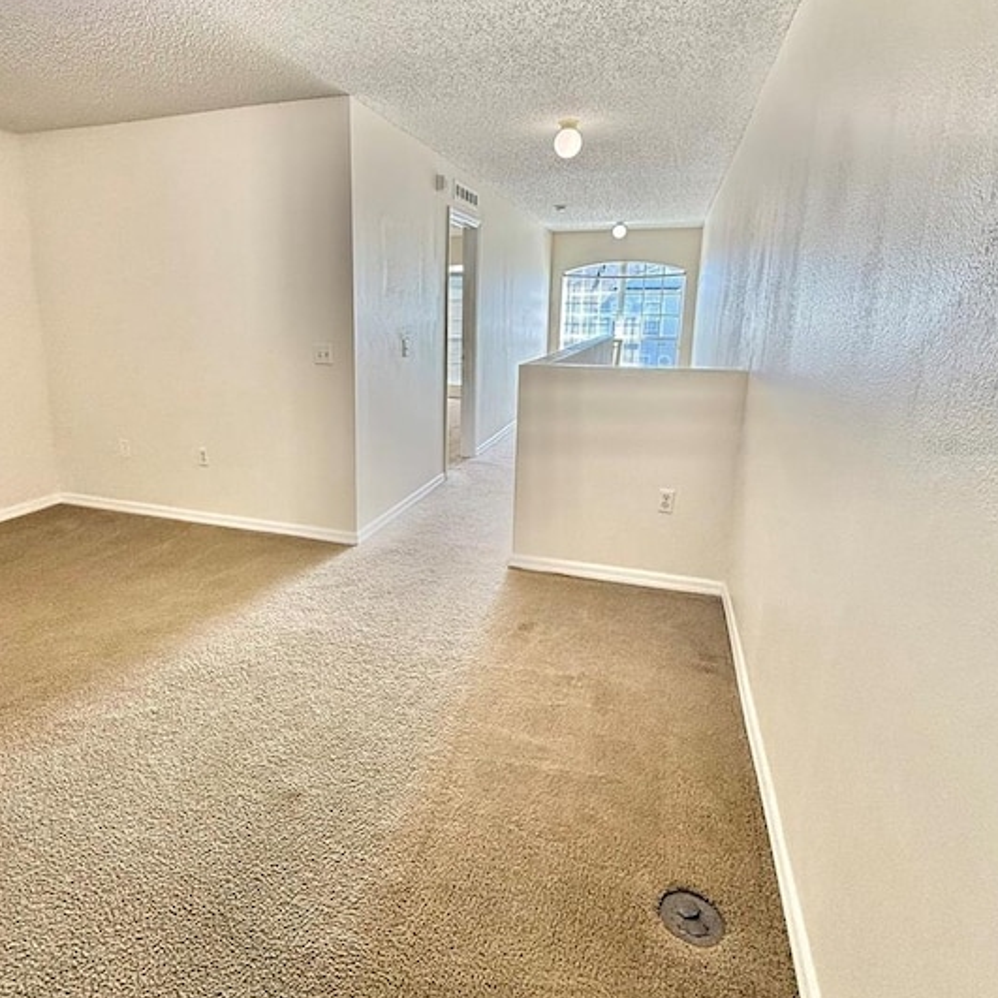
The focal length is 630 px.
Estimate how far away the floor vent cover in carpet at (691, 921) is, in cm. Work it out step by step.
Edges: (658, 916), (724, 916)
Real span ≈ 15.1 cm
Span in the image = 724 - 658 = 66 px
Depth = focal length · real span / span in the image = 630 · 15.1 / 66 = 144.1 cm
